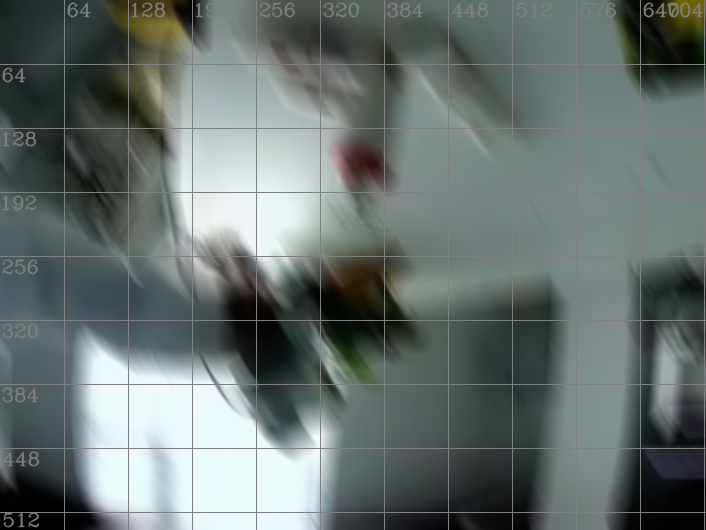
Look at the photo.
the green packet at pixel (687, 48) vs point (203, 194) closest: The green packet at pixel (687, 48)
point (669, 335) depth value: 1.60 m
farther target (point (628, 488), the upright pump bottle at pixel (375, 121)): Point (628, 488)
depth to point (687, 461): 3.04 m
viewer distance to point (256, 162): 0.59 m
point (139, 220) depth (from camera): 2.06 m
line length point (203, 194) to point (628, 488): 3.36 m
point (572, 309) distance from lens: 2.79 m
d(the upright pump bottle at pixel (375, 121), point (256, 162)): 0.36 m
